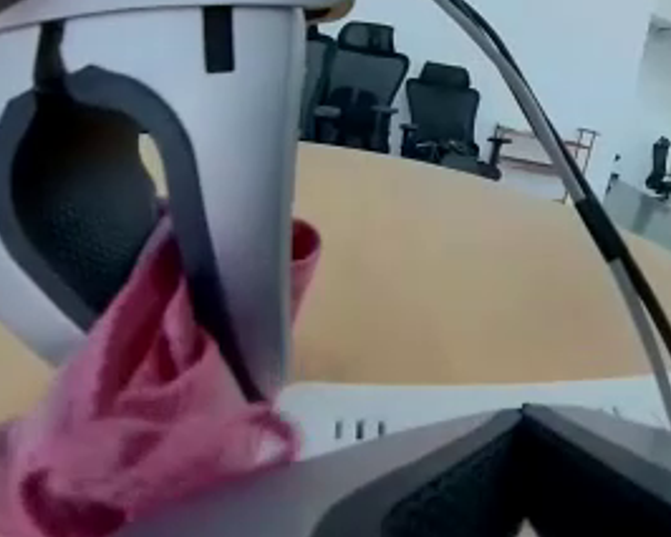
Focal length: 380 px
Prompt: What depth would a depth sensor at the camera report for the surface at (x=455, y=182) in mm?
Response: roughly 598 millimeters

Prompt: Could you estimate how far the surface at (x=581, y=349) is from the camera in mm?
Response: roughly 209 millimeters

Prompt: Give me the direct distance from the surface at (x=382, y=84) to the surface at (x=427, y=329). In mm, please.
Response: roughly 2095 millimeters

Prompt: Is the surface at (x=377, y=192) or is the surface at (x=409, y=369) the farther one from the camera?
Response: the surface at (x=377, y=192)

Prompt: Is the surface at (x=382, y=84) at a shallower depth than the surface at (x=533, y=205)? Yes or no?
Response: no

